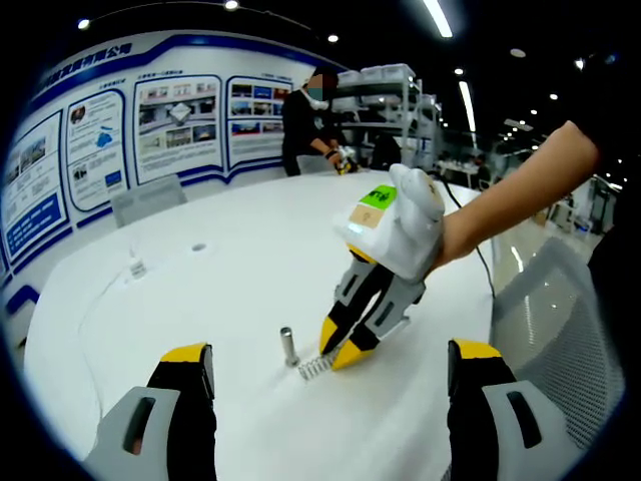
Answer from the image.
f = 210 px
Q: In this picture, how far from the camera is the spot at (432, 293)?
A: 32.2 centimetres.
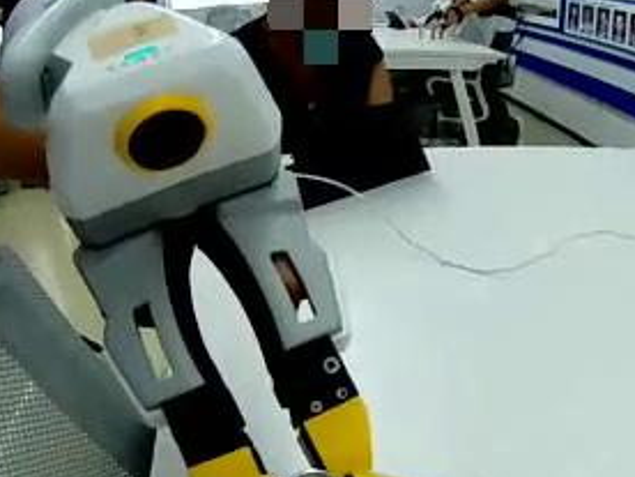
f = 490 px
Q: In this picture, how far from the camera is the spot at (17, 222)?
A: 257.7 centimetres.
